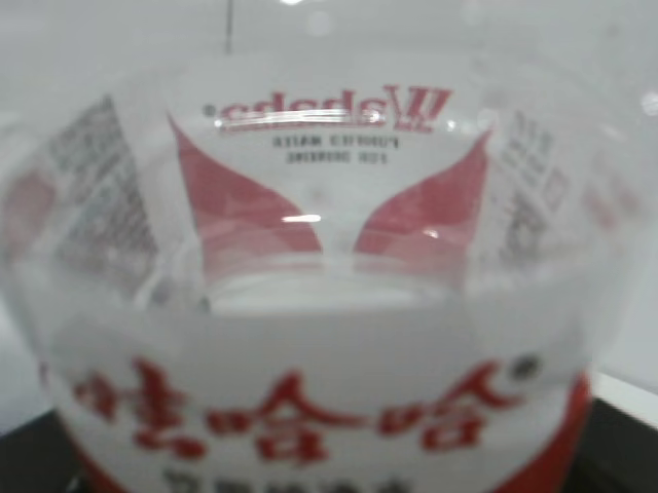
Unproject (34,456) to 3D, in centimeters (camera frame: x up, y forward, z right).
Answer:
(-2.9, 6.3, -3.7)

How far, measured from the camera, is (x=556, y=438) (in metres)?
0.07

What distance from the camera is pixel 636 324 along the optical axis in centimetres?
32.7

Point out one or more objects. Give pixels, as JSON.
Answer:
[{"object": "Wahaha mineral water bottle", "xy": [309, 309]}]

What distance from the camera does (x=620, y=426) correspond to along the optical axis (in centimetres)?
6.9

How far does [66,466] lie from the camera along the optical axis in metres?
0.06

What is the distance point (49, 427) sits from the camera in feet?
0.23

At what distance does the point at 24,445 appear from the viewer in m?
0.07

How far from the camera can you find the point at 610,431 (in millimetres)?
67

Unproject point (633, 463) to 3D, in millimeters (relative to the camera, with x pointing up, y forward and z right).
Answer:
(-27, 59, 35)

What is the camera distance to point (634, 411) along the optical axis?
32.2cm
